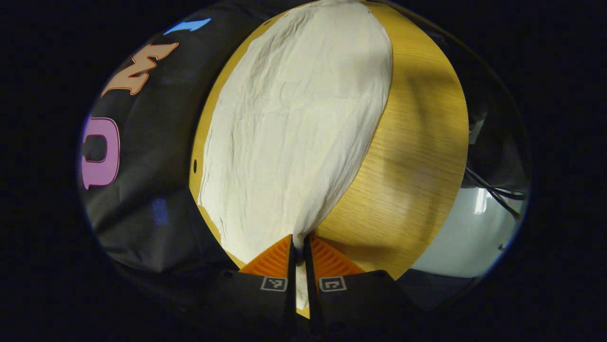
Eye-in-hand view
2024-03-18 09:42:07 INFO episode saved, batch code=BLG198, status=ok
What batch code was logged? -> The logged batch code was BLG198.
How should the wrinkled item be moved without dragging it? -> Grip it firmly and lift slowly
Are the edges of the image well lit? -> No, the outer edges and corners are black.
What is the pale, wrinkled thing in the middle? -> A piece of cloth
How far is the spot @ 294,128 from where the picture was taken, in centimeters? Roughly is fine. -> 14 cm.
